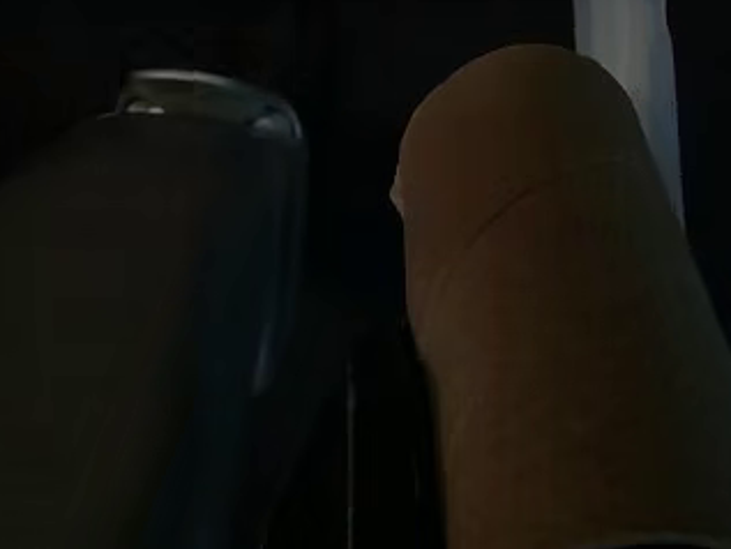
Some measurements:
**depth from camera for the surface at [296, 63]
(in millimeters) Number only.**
570

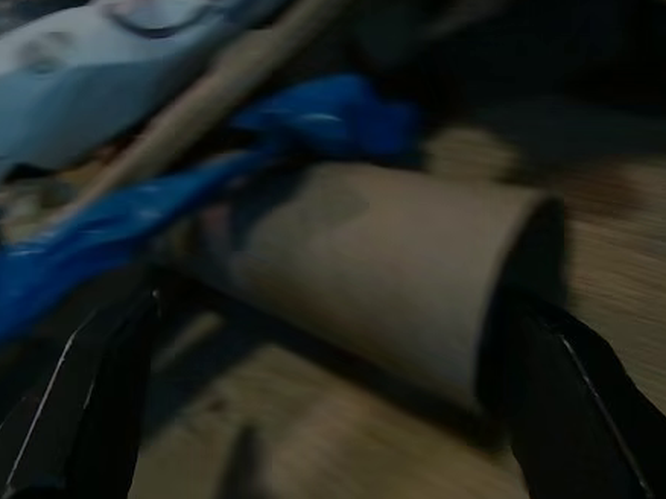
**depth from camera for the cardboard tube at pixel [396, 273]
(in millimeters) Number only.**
110

